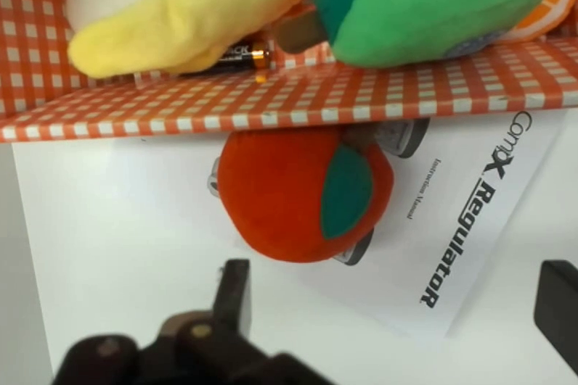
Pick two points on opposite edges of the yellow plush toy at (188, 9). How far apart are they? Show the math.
True size ≈ 10.0 cm
Edge pixels: (66, 15), (297, 4)
Apparent size = √((297 − 66)² + (15 − 4)²) = 231 px
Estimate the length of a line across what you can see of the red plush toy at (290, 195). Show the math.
True size ≈ 7.8 cm
Edge pixels: (221, 199), (391, 190)
Apparent size = √((391 − 221)² + (199 − 190)²) = 170 px
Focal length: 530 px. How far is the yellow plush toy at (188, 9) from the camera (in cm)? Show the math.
Depth = focal length × true size / apparent size = 530 × 10.0 / 231 = 22.9 cm
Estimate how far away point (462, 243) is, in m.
0.281
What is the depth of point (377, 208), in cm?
23.9
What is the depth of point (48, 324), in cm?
35.8
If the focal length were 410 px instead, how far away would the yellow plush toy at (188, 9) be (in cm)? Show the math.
Depth = focal length × true size / apparent size = 410 × 10.0 / 231 = 17.7 cm
